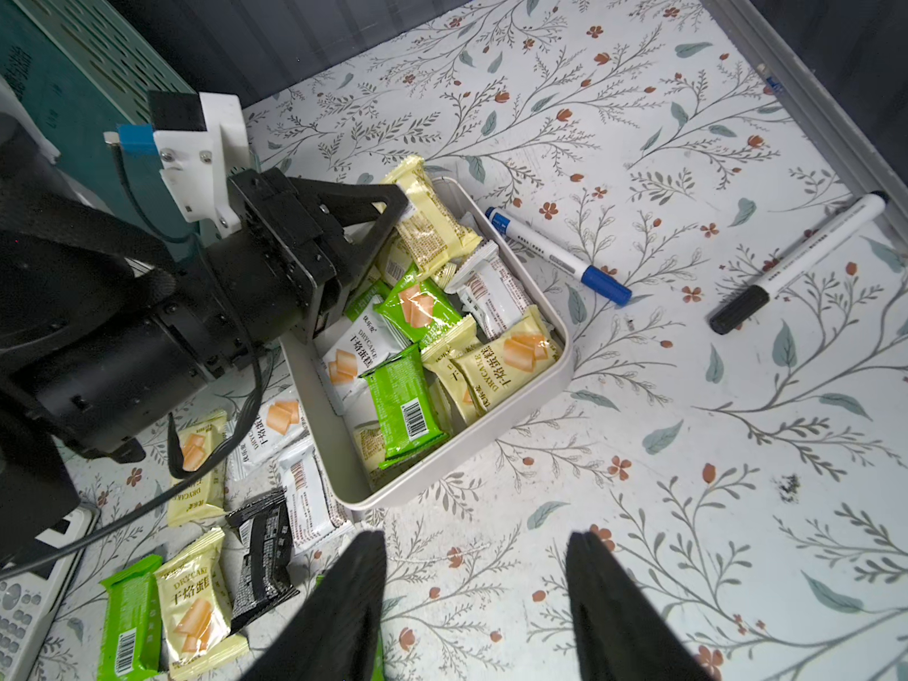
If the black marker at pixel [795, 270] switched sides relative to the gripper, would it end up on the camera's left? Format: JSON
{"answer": "yes"}
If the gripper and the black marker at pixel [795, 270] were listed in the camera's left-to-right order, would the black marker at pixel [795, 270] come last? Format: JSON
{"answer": "yes"}
